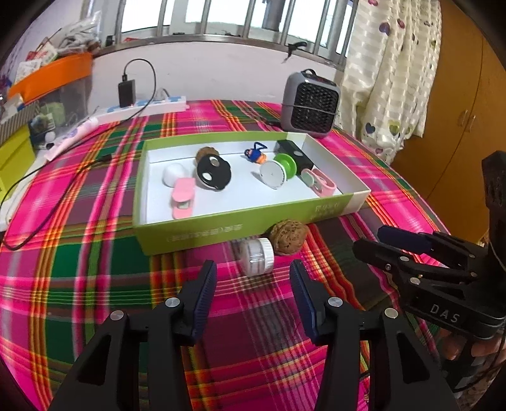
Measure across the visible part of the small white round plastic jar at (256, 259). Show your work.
Actual span ~ 2.7 cm
Opposite edges: (255, 238), (257, 275)
Span in pixels = sqrt((257 - 255)**2 + (275 - 238)**2) = 37 px
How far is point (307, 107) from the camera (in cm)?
31.7
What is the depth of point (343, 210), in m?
0.200
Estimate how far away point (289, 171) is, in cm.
22.3
